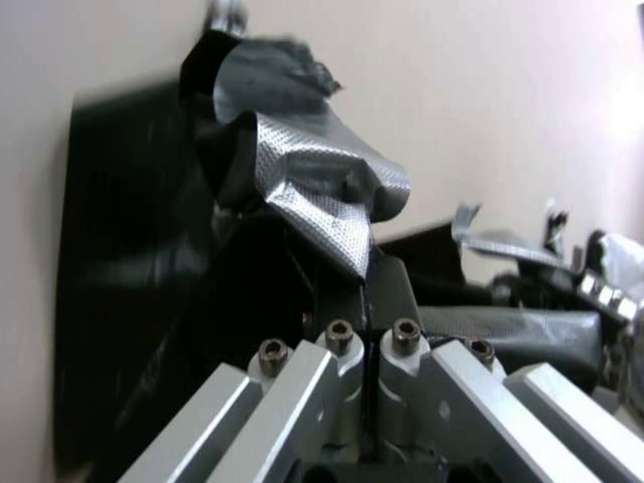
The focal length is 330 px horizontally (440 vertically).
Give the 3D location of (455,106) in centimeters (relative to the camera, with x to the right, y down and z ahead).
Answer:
(28.4, -21.6, 70.2)

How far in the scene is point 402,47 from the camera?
611mm

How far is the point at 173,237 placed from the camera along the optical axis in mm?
370

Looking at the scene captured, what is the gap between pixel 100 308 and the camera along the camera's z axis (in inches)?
13.38

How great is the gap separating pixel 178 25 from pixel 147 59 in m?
0.05

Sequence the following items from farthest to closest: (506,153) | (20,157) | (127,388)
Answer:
(506,153)
(127,388)
(20,157)

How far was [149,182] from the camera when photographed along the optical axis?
1.146 feet

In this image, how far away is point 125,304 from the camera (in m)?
0.35

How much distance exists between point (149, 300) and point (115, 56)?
19.9 centimetres

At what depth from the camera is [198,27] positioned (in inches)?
15.46

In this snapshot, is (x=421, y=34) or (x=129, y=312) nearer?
(x=129, y=312)

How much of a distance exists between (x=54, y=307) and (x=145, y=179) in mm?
130

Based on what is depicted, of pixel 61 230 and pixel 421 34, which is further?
pixel 421 34

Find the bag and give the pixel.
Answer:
(314, 174)

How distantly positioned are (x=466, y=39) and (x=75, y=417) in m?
0.79

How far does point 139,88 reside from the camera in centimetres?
35.8

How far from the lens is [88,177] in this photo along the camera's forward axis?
316mm

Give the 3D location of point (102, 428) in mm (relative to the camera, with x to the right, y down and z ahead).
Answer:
(-241, 154, 355)
